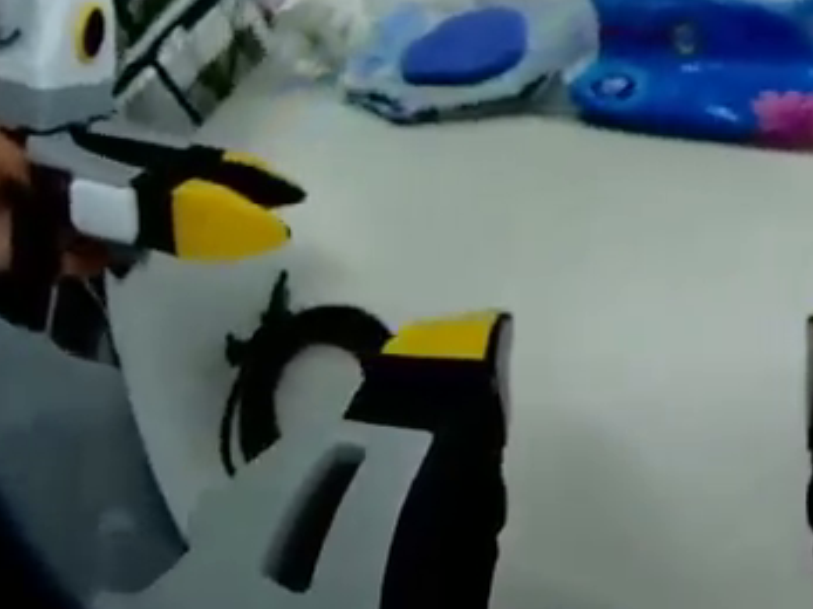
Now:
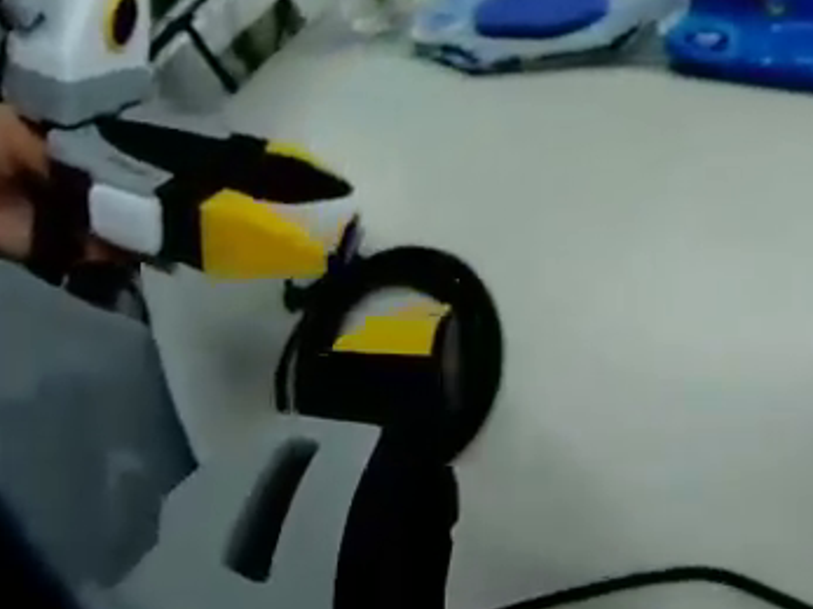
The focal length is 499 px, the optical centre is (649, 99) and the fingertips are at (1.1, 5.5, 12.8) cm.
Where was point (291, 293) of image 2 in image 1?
[232, 348]
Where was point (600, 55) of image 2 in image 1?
[512, 104]
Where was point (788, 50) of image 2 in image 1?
[696, 95]
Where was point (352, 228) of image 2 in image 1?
[280, 287]
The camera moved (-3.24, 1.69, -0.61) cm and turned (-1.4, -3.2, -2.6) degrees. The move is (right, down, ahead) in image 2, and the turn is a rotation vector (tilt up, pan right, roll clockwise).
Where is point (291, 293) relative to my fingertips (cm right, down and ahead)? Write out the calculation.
Match in image 1: (232, 348)
Lens distortion: too large to triangulate
Depth by eye ≈ 17.8 cm
Right of the camera ≈ -17.0 cm
Down from the camera ≈ 9.3 cm
Offset = (right, down, depth) - fingertips = (-17.0, 9.3, 17.8) - (1.1, 5.5, 12.8) = (-18.1, 3.8, 5.0) cm
Between the fingers? no
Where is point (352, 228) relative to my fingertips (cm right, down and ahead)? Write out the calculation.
Match in image 1: (280, 287)
Lens distortion: too large to triangulate
Depth by eye ≈ 19.7 cm
Right of the camera ≈ -13.9 cm
Down from the camera ≈ 6.0 cm
Offset = (right, down, depth) - fingertips = (-13.9, 6.0, 19.7) - (1.1, 5.5, 12.8) = (-15.0, 0.5, 6.9) cm
Between the fingers? no
